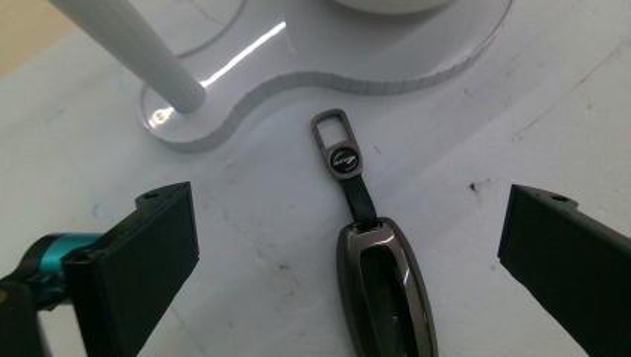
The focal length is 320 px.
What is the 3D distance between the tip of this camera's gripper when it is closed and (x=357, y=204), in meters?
0.06

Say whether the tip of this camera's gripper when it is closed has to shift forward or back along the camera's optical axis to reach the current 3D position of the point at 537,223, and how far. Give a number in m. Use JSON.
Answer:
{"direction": "back", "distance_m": 0.037}

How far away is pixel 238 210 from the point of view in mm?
184

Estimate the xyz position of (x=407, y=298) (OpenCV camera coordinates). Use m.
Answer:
(0.044, 0.058, 0.155)

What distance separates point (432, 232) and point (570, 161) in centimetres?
9.0

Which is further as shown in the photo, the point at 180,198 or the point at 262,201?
the point at 262,201

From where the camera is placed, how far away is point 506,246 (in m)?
0.09

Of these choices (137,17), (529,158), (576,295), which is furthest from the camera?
(529,158)

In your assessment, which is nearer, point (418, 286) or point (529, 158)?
point (418, 286)

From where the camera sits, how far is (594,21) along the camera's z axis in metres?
0.20

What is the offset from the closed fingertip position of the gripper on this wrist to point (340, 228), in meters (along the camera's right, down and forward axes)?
(0.004, 0.020, 0.066)

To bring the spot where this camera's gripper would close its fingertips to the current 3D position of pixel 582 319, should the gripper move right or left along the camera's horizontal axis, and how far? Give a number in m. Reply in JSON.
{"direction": "right", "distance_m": 0.045}

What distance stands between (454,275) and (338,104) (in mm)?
116

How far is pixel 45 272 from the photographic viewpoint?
0.07 m

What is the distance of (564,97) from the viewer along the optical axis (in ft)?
0.62

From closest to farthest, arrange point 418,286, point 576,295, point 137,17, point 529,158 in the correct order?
point 576,295, point 137,17, point 418,286, point 529,158

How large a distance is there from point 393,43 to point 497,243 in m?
0.13

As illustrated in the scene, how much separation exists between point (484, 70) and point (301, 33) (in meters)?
0.11

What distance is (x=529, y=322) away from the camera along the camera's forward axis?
165mm

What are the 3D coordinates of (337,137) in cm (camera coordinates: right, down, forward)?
(1.3, -2.4, 19.0)

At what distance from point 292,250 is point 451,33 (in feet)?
0.51

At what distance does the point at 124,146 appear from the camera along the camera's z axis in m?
0.20

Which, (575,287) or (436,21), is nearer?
(575,287)

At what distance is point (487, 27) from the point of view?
187 millimetres

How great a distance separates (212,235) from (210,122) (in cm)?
6.4

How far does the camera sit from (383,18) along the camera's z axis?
190 millimetres

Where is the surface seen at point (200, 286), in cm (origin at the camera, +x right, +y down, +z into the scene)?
(-6.3, 5.9, 17.6)
